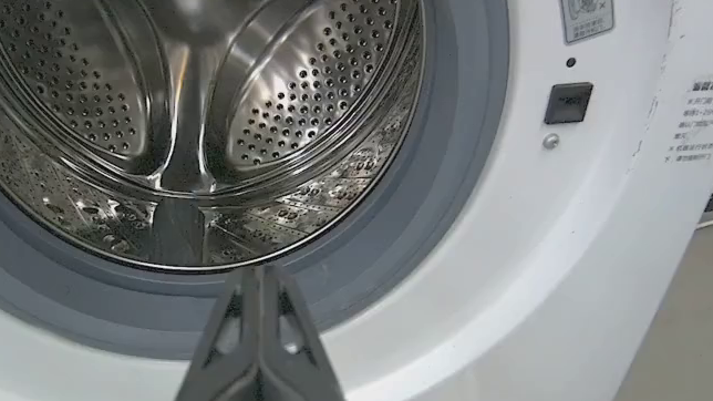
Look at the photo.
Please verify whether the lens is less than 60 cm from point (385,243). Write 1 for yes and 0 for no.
1

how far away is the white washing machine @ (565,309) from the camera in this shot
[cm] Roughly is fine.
38 cm

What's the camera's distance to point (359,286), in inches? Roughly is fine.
14 in

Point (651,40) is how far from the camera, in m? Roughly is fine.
0.30 m

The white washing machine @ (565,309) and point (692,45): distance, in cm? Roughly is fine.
17 cm

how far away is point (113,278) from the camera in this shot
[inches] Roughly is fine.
15 in

